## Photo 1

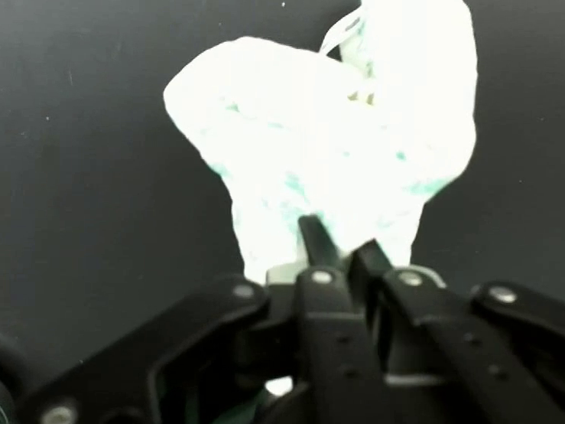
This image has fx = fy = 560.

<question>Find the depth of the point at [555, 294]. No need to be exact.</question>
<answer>approx. 41 cm</answer>
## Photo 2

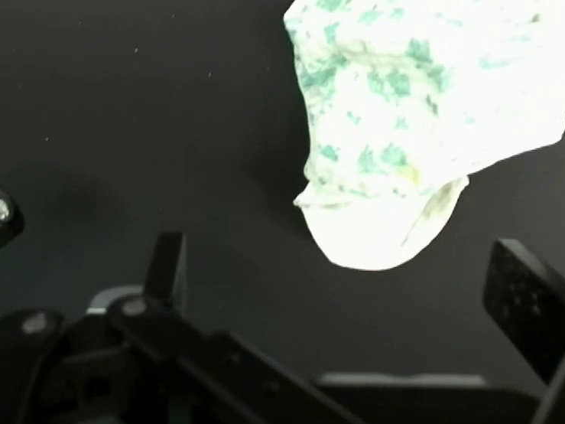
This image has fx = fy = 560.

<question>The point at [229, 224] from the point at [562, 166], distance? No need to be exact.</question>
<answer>approx. 20 cm</answer>
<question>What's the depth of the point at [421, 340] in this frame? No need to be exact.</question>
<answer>approx. 40 cm</answer>
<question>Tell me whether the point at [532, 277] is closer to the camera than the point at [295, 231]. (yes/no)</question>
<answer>yes</answer>
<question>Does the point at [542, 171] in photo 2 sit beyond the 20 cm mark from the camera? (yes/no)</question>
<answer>yes</answer>
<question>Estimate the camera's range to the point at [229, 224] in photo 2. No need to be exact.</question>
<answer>approx. 37 cm</answer>
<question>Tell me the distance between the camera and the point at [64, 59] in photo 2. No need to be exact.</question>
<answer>approx. 33 cm</answer>
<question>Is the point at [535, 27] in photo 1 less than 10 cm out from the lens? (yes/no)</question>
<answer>no</answer>
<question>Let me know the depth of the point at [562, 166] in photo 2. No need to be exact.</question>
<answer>approx. 33 cm</answer>
